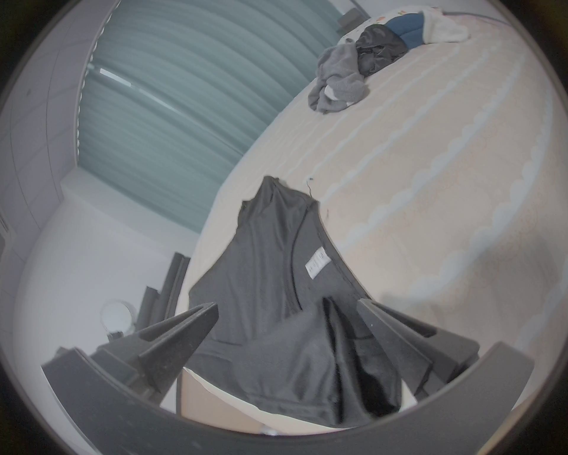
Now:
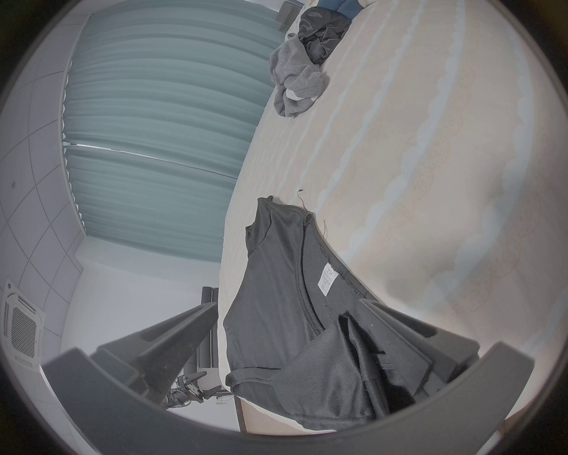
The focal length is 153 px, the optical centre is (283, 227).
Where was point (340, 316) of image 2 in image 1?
[324, 300]
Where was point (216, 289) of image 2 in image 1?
[188, 257]
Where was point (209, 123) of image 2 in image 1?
[234, 93]
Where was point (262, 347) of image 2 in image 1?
[227, 320]
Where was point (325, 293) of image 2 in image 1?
[312, 276]
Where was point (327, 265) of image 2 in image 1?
[321, 249]
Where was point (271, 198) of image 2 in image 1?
[277, 179]
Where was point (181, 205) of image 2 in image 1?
[179, 164]
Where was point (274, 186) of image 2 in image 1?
[284, 170]
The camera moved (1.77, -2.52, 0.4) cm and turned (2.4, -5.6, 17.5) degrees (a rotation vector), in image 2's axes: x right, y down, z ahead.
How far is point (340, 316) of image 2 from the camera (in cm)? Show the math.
Same point in image 1: (324, 300)
Lens distortion: too large to triangulate
Depth by eye ≈ 12.7 cm
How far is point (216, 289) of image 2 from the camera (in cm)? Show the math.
Same point in image 1: (188, 257)
Lens distortion: too large to triangulate
Depth by eye ≈ 219.4 cm
